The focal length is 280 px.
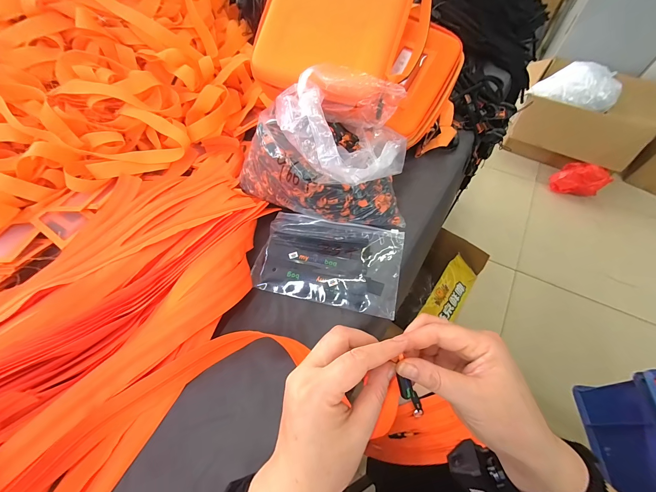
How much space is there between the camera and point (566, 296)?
3.774 ft

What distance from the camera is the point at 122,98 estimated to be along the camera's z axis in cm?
46.7

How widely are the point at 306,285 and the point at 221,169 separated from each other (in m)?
0.26

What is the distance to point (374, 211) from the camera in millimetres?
395

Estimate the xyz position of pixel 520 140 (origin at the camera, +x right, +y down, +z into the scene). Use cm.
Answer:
(107.6, -59.3, 156.5)

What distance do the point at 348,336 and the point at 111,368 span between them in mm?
276

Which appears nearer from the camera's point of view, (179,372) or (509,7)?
(179,372)

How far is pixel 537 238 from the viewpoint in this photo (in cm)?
137.3

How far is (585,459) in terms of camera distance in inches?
8.27

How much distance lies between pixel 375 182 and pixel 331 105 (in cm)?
11.8

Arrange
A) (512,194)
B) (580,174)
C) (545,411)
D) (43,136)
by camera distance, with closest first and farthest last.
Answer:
(43,136)
(545,411)
(580,174)
(512,194)

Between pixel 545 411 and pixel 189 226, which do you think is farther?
pixel 545 411

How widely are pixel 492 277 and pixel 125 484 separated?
1.46 metres

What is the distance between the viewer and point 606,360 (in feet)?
3.44

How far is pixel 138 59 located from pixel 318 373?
626mm

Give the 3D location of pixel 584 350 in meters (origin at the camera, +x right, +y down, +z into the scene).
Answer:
(0.996, 0.405, 1.089)

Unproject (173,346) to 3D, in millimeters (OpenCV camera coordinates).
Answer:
(-174, 113, 316)

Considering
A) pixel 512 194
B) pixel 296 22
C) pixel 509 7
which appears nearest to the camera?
pixel 296 22

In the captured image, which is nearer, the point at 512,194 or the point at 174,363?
the point at 174,363

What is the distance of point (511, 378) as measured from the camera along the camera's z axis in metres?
0.20

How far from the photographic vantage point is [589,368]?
107.4 centimetres

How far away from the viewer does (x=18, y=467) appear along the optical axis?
262 millimetres

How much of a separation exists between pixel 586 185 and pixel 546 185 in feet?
0.56
